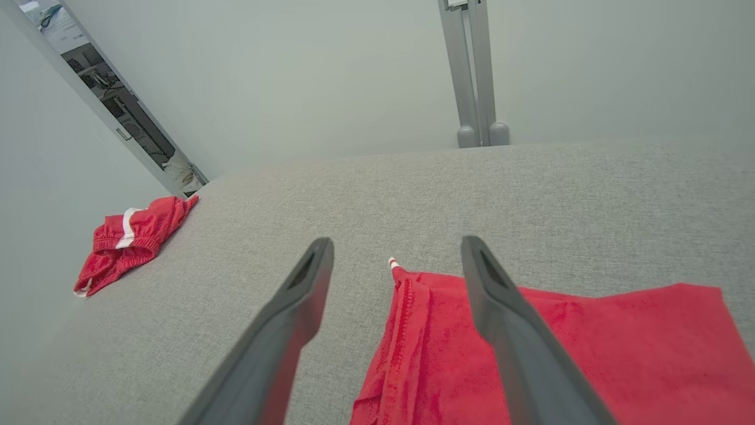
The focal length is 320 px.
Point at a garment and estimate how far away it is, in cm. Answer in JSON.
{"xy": [132, 235], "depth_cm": 46.4}
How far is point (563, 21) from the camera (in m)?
0.520
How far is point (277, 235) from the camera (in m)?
0.396
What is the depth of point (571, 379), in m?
0.060
